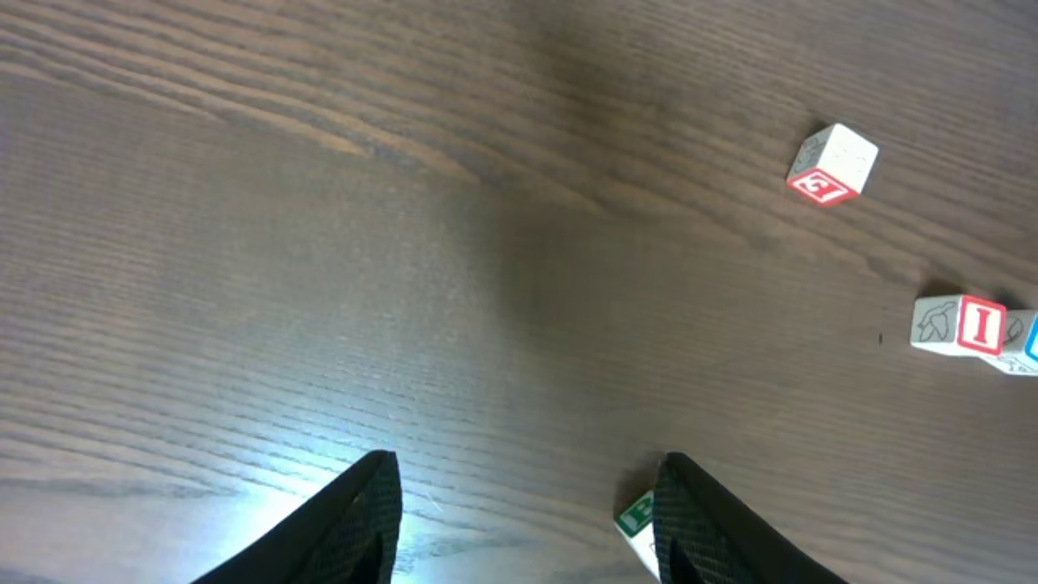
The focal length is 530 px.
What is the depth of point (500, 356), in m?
0.280
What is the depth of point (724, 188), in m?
0.308
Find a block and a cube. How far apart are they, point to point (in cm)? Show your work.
Block: at (837, 154), depth ≈ 28.7 cm
Cube: at (636, 518), depth ≈ 26.5 cm
Offset in the image plane ≈ 22.2 cm
Depth offset = 28.7 − 26.5 = 2.2 cm
Distance = √(offset in the image plane² + depth offset²) = √(22.2² + 2.2²) = 22.3 cm
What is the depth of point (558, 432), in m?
0.280
